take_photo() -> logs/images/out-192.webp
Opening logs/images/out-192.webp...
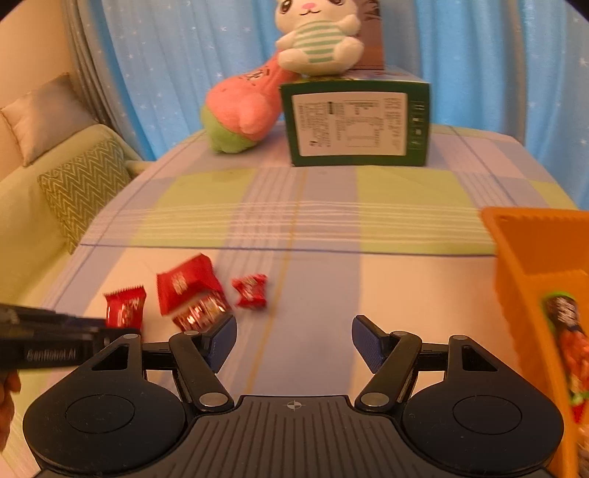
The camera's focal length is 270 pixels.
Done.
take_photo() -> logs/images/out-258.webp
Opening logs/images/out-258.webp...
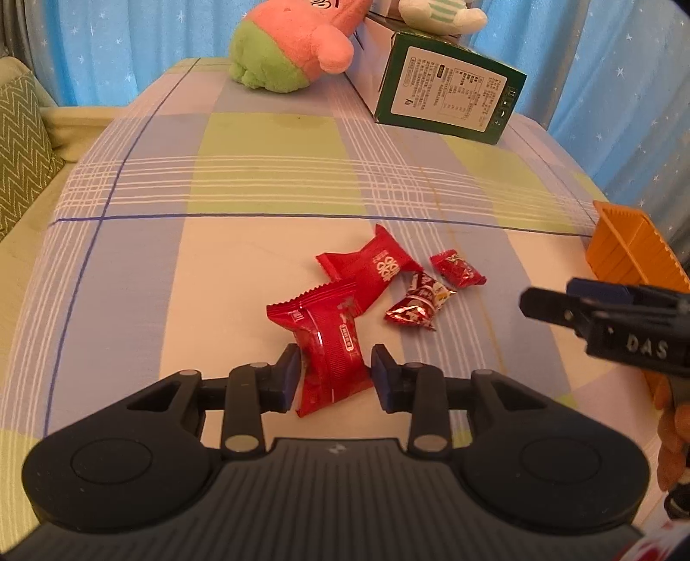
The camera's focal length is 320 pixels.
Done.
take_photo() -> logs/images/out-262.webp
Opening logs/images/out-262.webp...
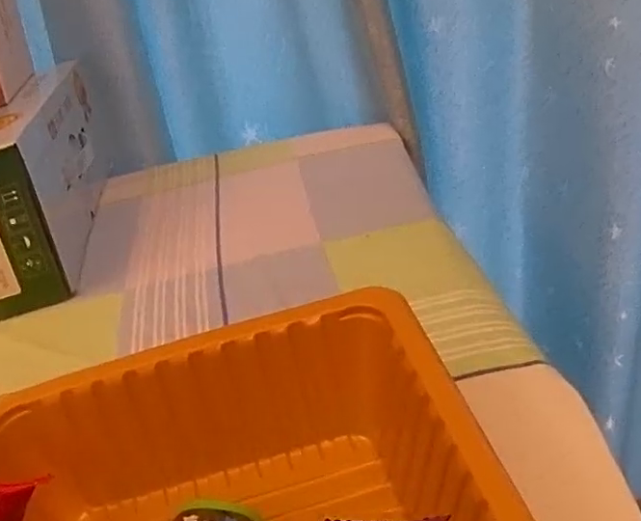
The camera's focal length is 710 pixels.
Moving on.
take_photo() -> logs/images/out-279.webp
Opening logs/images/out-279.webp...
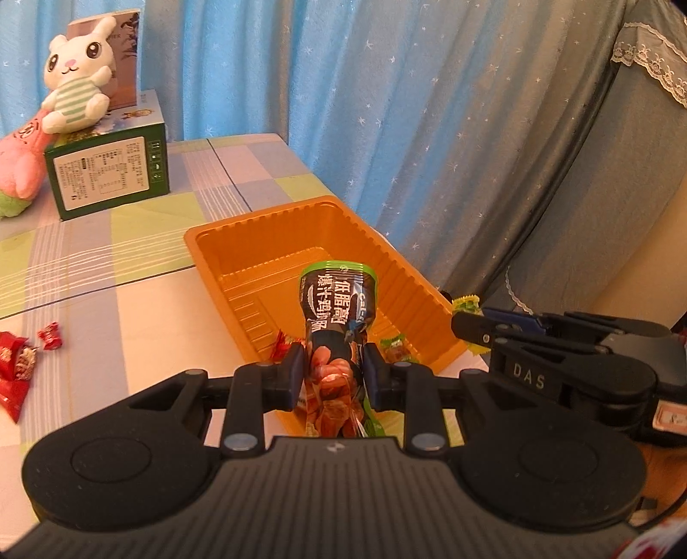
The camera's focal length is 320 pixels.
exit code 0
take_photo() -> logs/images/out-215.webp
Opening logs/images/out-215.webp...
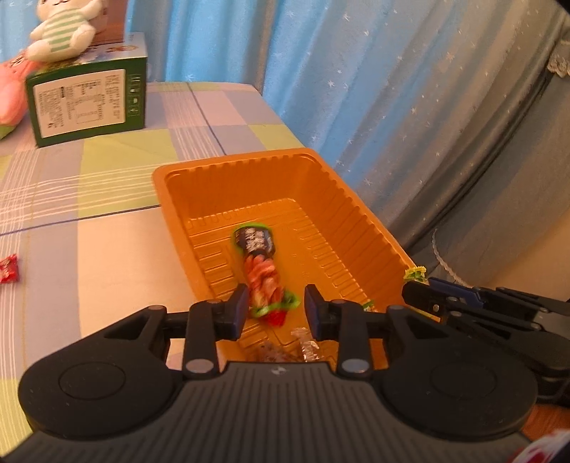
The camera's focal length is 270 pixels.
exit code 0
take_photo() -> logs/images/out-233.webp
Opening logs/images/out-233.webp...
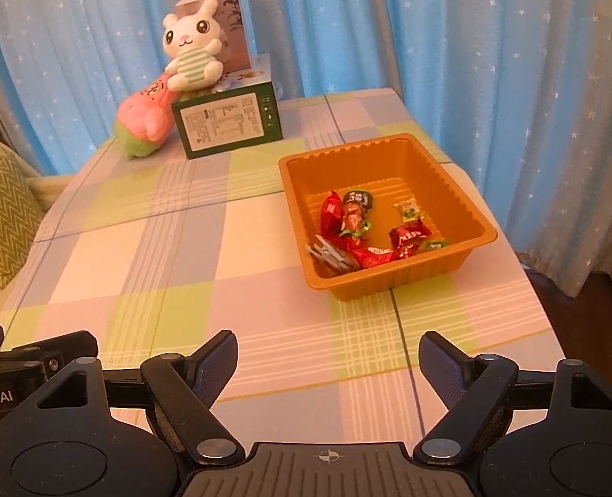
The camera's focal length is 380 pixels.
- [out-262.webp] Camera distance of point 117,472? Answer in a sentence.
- I'd estimate 33.1 cm.
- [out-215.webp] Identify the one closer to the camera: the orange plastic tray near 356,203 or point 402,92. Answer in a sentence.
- The nearer one is the orange plastic tray near 356,203.
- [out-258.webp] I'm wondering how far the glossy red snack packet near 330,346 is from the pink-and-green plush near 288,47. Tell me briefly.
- Estimated: 35.4 cm.
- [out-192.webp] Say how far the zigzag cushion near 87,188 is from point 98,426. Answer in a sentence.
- My estimate is 115.8 cm.
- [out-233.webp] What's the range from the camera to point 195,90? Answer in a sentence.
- It's roughly 69.3 cm from the lens.
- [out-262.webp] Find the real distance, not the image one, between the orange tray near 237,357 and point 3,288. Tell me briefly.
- Somewhere around 25.7 cm.
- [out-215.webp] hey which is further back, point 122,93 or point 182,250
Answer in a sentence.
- It's point 122,93.
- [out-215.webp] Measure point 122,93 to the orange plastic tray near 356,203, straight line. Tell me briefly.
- Estimated: 36.8 cm.
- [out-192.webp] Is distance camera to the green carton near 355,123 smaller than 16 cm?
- Nope
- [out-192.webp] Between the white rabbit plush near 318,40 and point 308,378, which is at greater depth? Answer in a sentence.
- The white rabbit plush near 318,40 is further away.
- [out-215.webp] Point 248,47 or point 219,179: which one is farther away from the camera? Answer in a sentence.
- Point 248,47 is further away.
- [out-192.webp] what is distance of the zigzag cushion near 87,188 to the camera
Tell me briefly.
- 84.5 cm or so.
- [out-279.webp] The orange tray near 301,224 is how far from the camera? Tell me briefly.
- Estimated at 41.6 cm.
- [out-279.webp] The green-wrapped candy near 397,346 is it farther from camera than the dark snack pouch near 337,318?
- Yep
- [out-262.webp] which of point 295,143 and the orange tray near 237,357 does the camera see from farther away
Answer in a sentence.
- Point 295,143 is the farther one.
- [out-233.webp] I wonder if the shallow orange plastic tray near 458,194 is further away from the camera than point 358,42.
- Nope
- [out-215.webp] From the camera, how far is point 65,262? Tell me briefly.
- Somewhere near 21.1 cm.
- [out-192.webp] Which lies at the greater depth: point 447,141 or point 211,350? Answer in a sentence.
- Point 447,141 is further.
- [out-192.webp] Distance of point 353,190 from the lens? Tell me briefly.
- Roughly 33.0 cm from the viewpoint.
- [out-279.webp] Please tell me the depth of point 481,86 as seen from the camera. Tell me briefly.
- Around 77.2 cm.
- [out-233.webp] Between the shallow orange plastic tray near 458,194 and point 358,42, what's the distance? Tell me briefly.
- About 65.1 cm.
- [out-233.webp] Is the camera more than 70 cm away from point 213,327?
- Nope
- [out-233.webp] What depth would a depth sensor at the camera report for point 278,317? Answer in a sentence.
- I'd say 43.3 cm.
